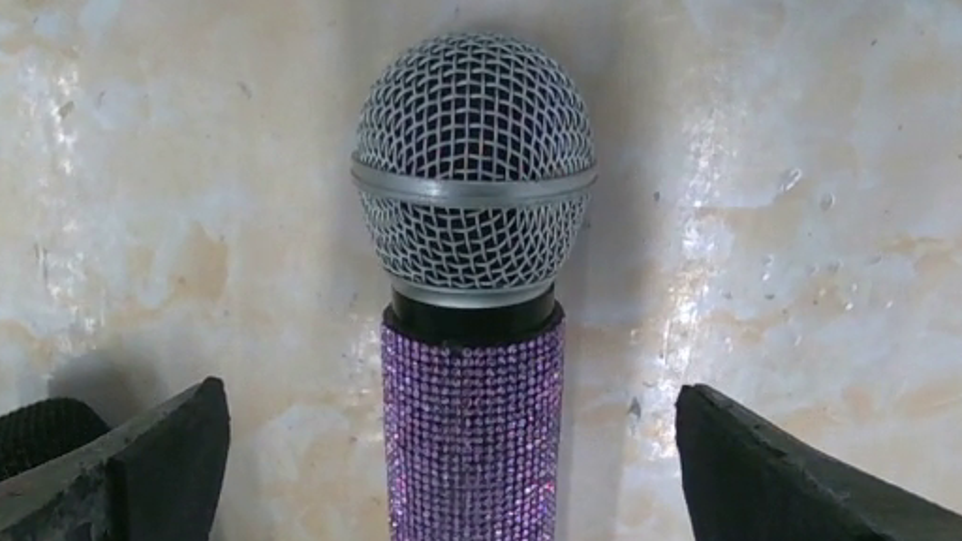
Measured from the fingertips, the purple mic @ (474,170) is 4 cm away.
